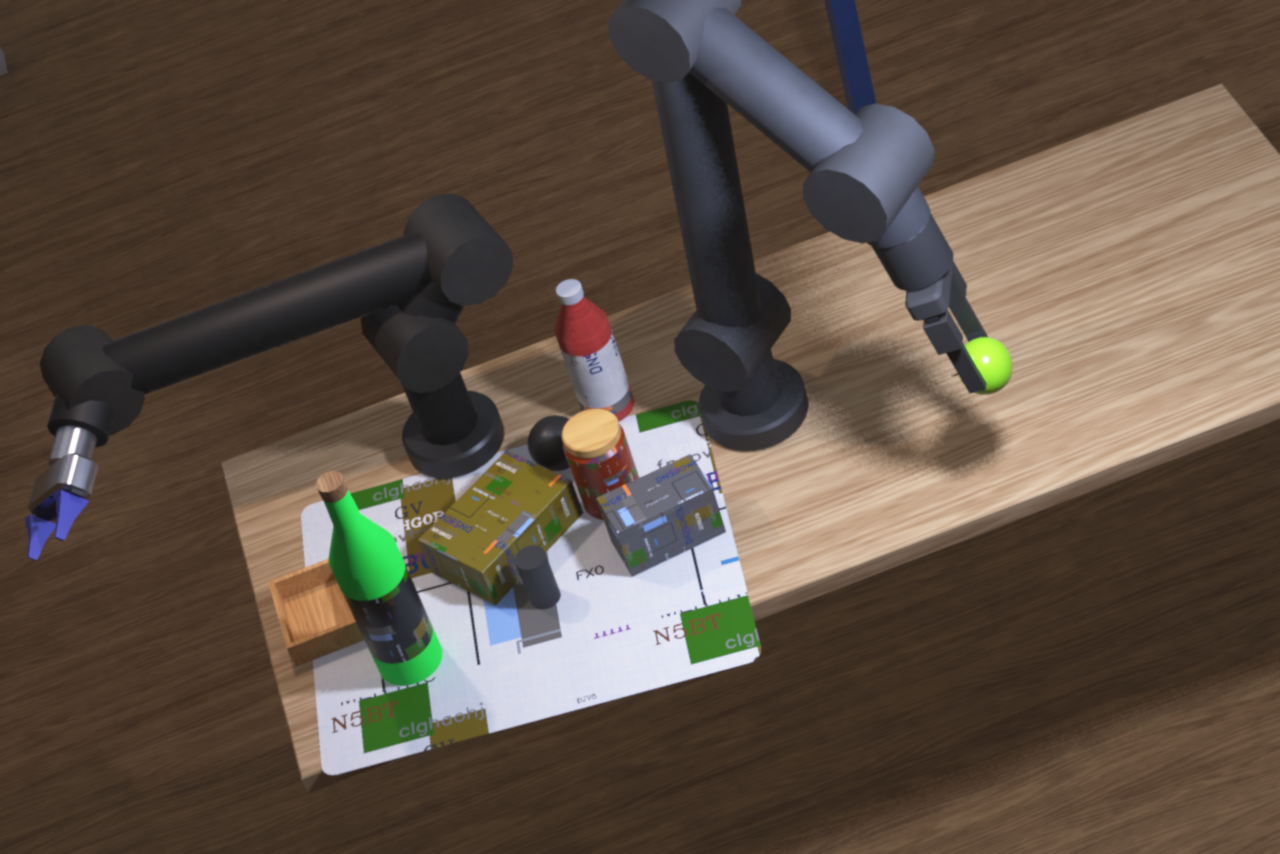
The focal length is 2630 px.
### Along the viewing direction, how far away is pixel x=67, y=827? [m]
3.87 meters

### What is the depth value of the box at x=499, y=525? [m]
3.02 meters

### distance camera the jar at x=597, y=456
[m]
2.99 meters

